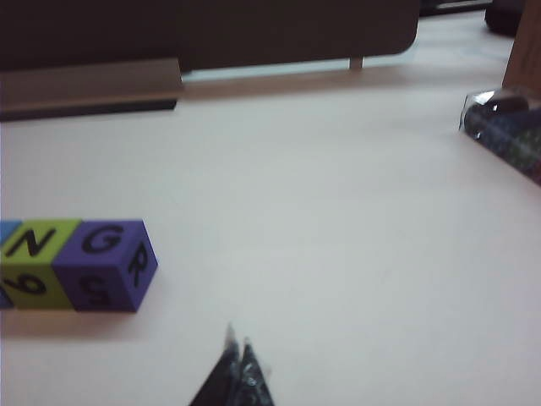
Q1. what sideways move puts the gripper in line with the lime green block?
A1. 177 mm to the left

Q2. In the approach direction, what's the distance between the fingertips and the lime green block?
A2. 148 mm

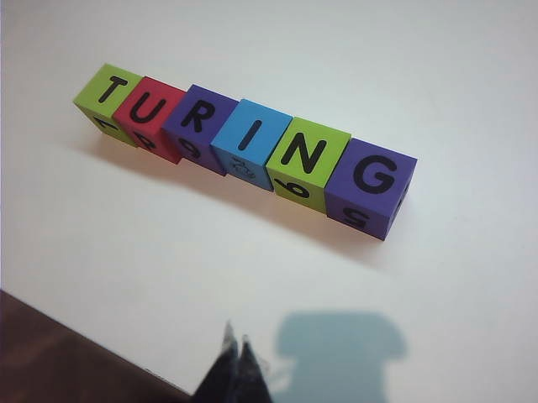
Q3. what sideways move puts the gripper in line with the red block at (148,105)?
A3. 109 mm to the left

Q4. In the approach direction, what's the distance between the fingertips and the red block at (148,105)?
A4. 271 mm

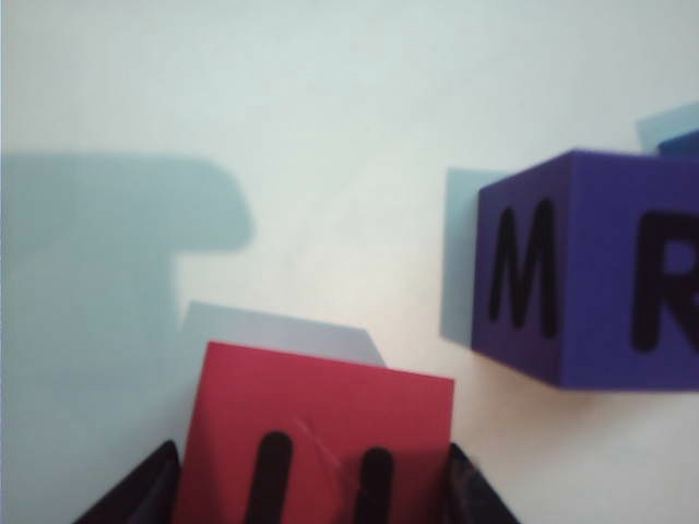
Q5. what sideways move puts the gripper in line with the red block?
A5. 6 mm to the right

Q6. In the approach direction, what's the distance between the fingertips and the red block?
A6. 7 mm

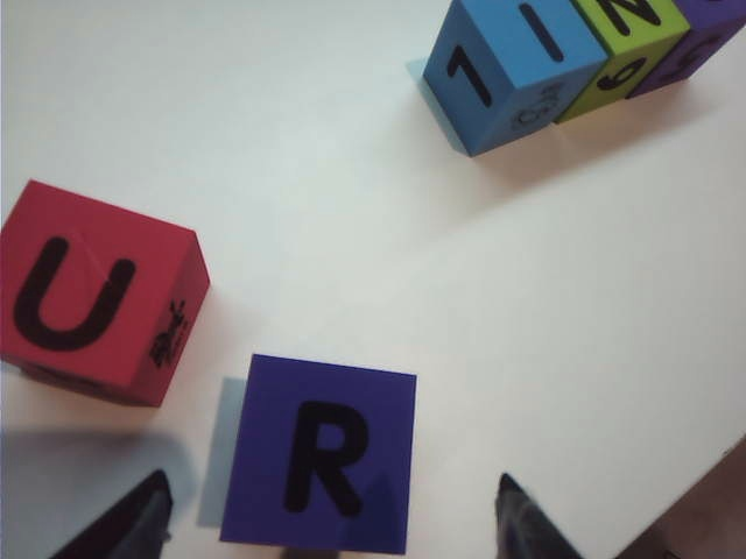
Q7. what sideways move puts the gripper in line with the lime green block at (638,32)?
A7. 121 mm to the right

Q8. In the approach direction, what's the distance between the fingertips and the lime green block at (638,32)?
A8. 196 mm

